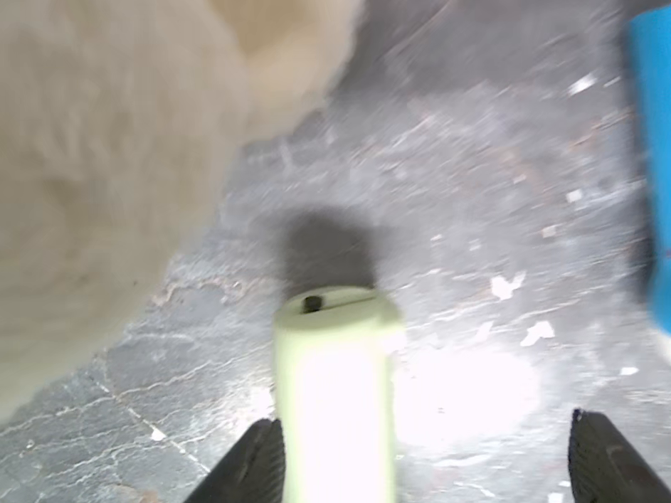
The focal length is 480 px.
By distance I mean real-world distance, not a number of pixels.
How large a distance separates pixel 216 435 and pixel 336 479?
2.00 inches

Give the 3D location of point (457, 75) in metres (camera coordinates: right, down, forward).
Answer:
(0.041, -0.055, 0.150)

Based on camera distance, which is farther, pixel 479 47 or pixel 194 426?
pixel 194 426

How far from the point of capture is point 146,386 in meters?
0.18

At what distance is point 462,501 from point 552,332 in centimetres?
7.3

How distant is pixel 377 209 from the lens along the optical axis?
0.16m

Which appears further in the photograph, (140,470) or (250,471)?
(140,470)

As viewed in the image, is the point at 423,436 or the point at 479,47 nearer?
the point at 479,47

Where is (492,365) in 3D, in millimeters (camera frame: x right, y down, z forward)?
(61, 40, 182)

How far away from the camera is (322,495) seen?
6.15 inches

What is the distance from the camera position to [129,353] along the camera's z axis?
17.6 centimetres

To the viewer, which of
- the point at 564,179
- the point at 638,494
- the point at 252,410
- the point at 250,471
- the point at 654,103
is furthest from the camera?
the point at 252,410

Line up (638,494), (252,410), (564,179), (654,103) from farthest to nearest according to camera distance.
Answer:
1. (252,410)
2. (564,179)
3. (654,103)
4. (638,494)

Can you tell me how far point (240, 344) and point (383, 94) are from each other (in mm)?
92

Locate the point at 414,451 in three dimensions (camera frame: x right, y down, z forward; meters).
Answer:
(0.032, 0.070, 0.192)

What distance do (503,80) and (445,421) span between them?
0.399ft

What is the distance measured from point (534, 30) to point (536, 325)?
0.10 metres

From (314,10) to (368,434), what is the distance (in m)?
0.12

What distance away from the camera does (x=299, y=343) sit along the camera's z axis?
0.14 metres

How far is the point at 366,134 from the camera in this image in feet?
0.51

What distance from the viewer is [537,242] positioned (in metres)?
0.17

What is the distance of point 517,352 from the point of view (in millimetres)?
181

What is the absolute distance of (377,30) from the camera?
146 millimetres
